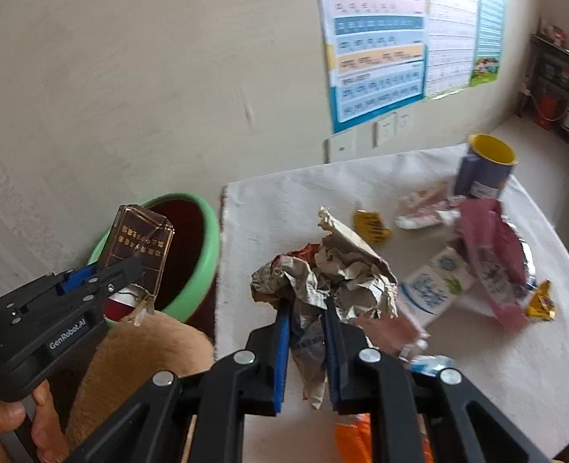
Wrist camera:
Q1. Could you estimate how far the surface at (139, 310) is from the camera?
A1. About 18.5cm

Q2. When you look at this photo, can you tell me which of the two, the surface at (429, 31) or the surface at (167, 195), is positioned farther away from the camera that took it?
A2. The surface at (429, 31)

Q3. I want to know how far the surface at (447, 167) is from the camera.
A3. About 39.2cm

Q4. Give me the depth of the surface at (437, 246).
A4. About 30.4cm

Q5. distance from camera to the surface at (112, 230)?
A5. About 17.0cm

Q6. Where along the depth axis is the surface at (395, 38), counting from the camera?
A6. About 49.7cm

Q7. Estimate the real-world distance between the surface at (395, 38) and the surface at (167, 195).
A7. About 63.9cm

